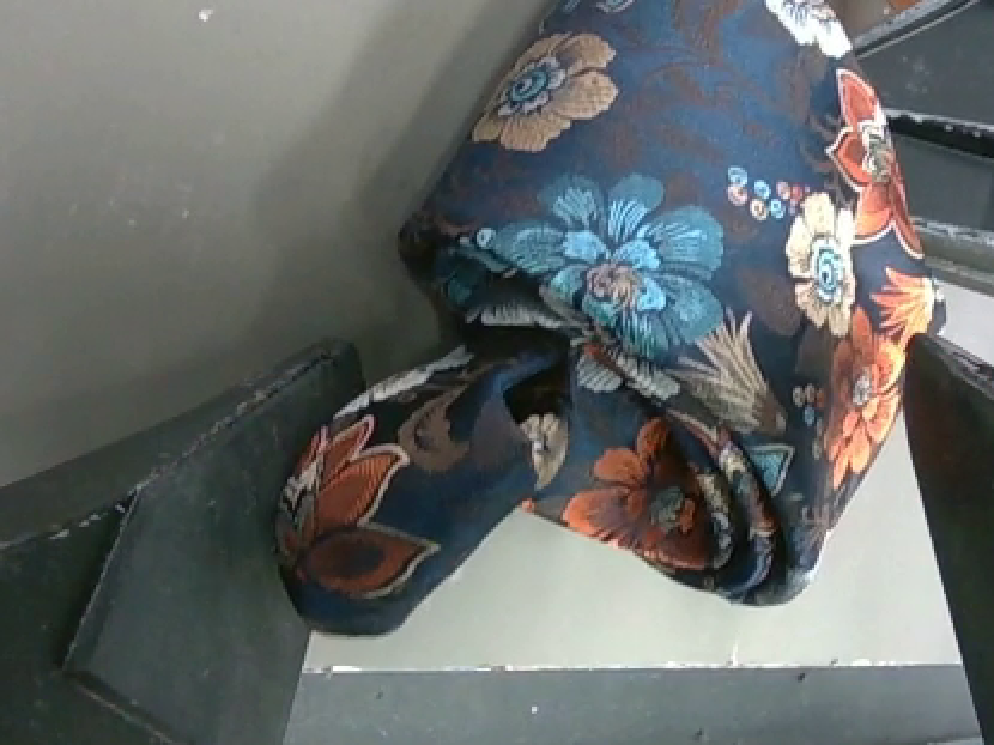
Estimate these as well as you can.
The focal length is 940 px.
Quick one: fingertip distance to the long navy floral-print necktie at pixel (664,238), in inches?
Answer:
1.1 inches
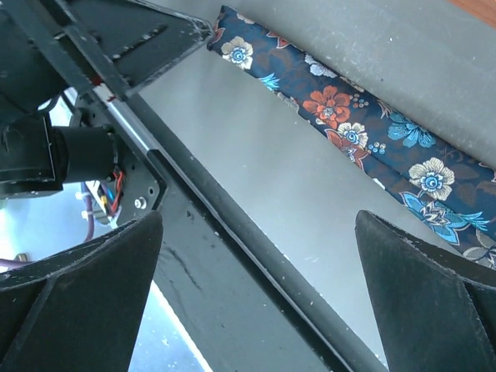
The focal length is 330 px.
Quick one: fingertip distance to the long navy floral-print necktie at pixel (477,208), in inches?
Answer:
4.7 inches
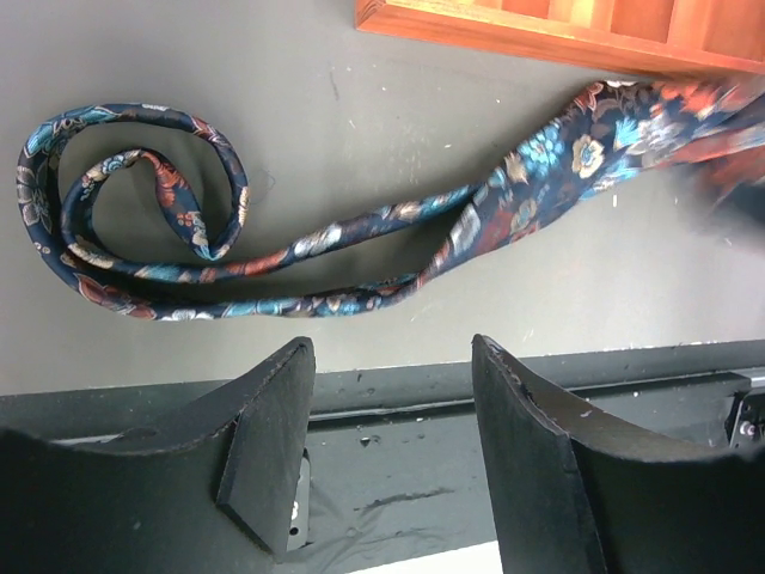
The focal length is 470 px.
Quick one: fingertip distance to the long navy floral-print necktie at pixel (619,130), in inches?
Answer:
9.2 inches
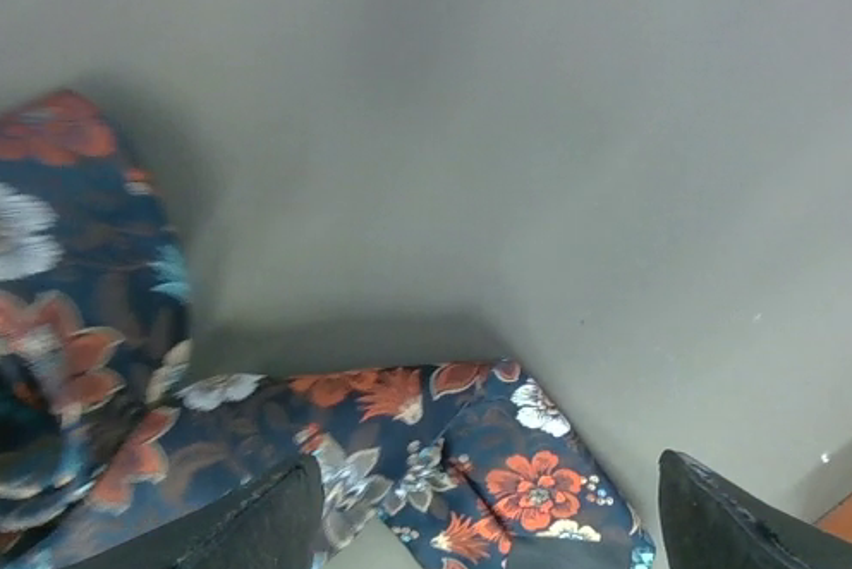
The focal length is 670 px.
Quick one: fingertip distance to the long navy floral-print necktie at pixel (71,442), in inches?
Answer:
3.7 inches
